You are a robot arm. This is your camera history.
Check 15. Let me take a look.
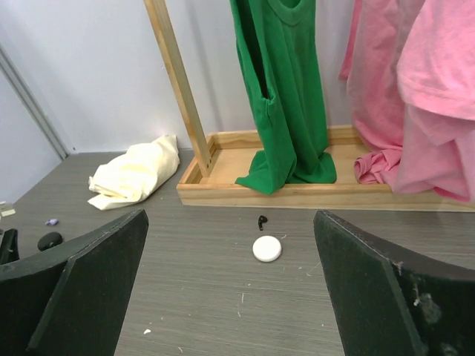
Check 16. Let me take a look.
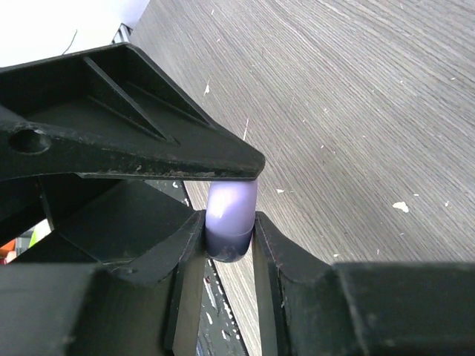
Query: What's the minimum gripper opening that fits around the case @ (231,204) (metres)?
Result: 0.020 metres
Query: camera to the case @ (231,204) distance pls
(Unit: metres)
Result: 0.113 metres
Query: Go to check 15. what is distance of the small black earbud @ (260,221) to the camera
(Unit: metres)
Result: 0.566 metres
